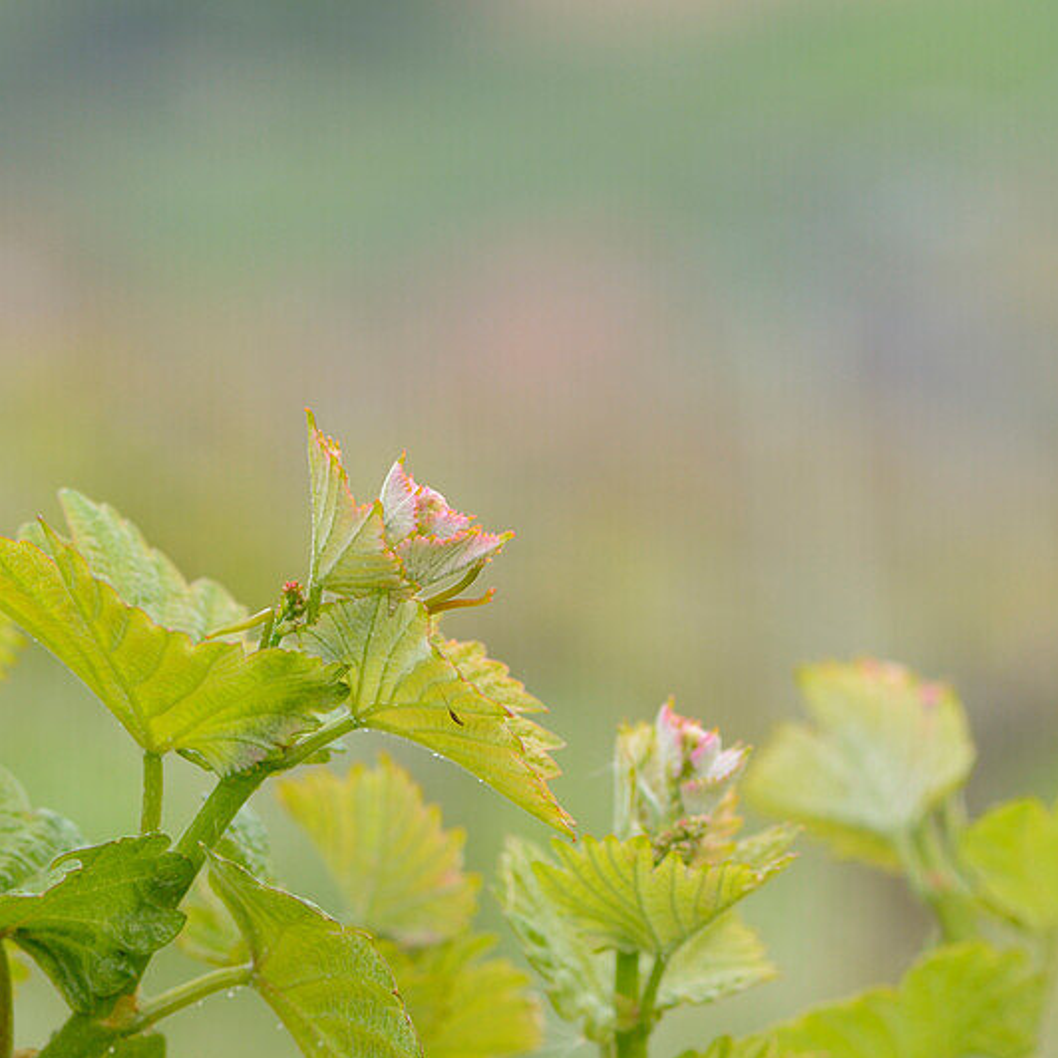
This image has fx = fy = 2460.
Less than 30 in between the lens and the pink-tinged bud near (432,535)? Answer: yes
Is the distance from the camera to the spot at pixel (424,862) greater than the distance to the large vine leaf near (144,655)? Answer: yes
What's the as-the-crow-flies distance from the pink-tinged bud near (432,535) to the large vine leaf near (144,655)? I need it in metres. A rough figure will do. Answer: 0.05 m
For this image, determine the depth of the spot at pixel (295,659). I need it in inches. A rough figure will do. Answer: 14 in
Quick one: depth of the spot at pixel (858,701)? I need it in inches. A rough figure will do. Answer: 21 in
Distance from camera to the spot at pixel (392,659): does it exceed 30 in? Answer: no
